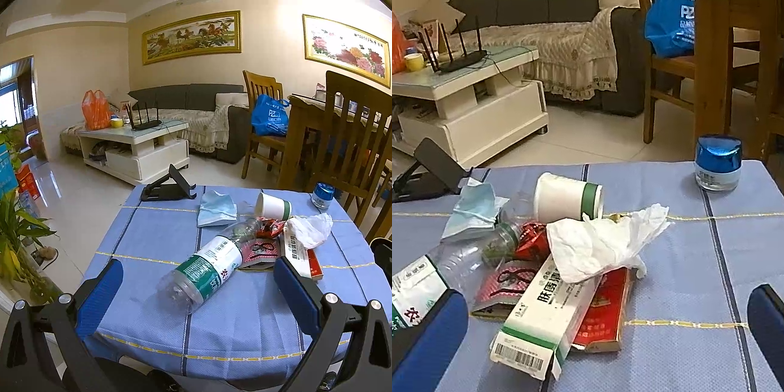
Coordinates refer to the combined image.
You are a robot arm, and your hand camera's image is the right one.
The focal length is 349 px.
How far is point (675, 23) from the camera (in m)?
1.28
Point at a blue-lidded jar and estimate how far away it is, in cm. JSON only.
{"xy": [719, 161], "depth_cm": 44.6}
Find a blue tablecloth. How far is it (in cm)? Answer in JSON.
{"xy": [688, 280], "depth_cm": 34.3}
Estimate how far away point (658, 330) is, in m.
0.30
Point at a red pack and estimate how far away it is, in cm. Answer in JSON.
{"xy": [603, 314], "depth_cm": 28.7}
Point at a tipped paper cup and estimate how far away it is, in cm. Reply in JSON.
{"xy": [566, 196], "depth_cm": 38.7}
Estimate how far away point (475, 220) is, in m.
0.40
